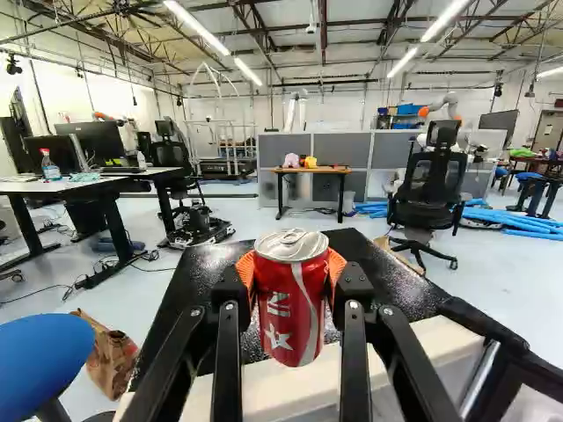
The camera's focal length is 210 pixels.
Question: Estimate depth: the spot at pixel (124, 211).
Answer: Around 349.8 cm

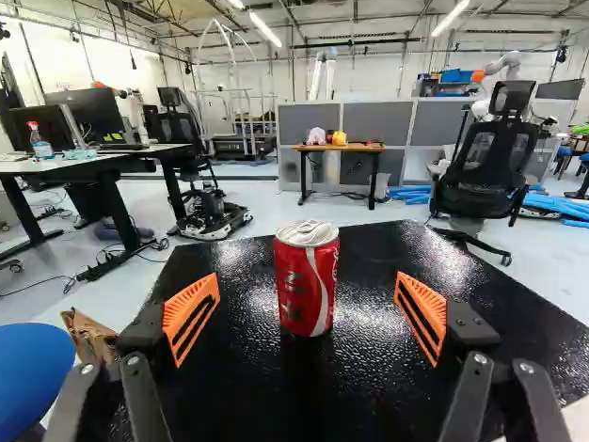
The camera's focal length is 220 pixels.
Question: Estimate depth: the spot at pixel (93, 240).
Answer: Around 225.9 cm

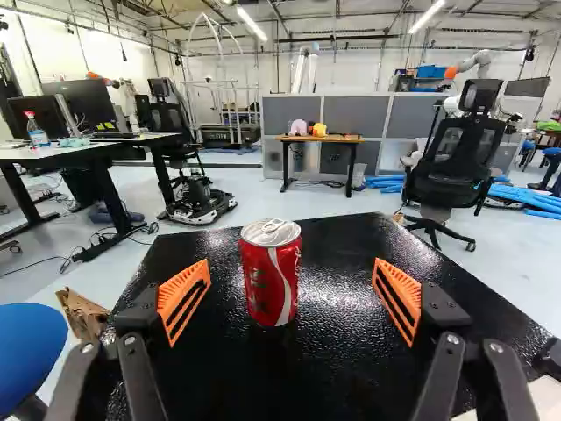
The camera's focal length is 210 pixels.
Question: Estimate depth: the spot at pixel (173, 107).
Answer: Around 217.0 cm

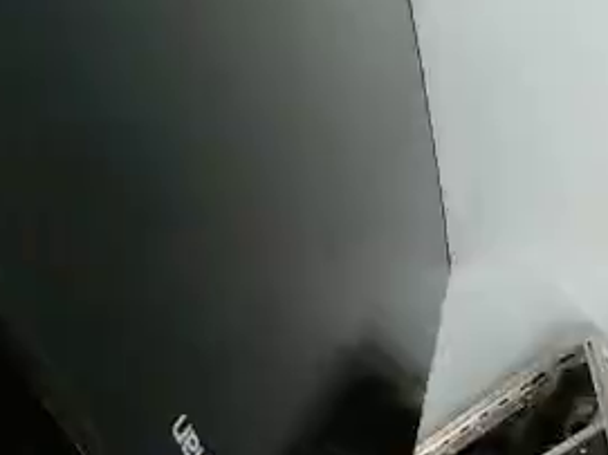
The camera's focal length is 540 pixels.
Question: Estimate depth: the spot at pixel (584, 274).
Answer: Around 84.3 cm

